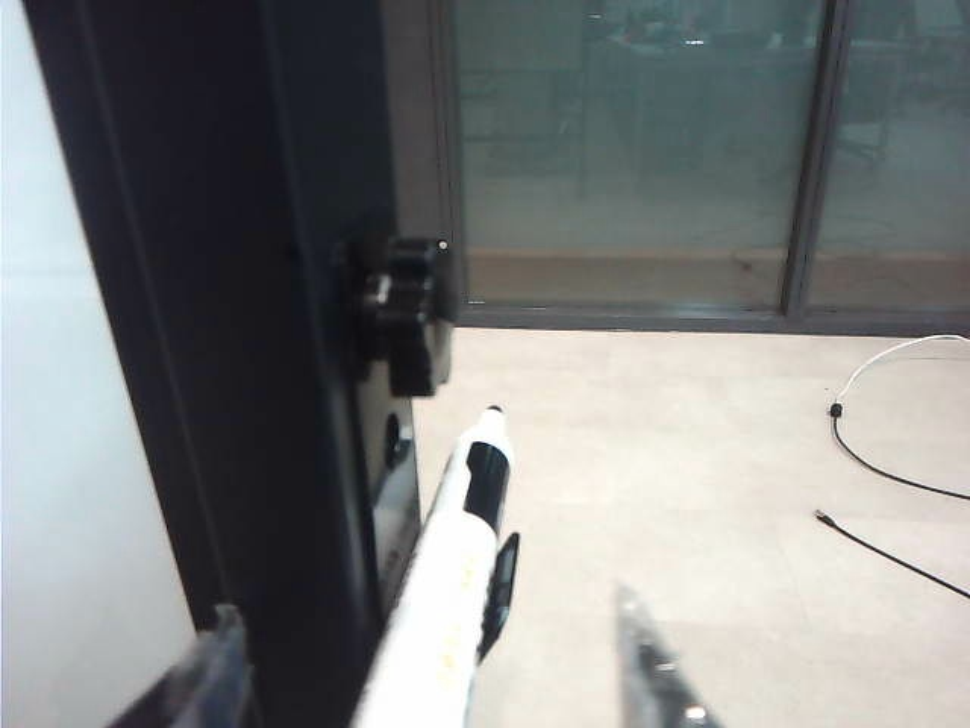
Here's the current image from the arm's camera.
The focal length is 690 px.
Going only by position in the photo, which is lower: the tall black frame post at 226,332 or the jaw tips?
the jaw tips

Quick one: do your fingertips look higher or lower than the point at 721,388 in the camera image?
lower

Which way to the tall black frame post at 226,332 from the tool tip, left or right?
left

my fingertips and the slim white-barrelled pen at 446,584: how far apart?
roughly 14 millimetres

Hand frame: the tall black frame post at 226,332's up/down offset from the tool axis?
up by 42 millimetres

